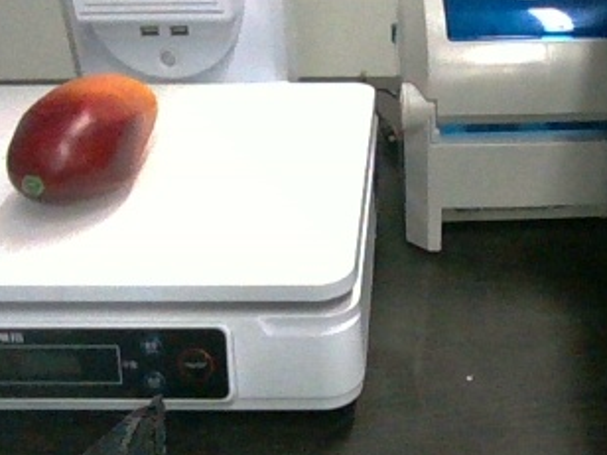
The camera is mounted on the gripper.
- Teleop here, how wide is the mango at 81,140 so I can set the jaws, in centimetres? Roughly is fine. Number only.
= 7
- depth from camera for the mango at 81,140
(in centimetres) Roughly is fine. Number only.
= 40
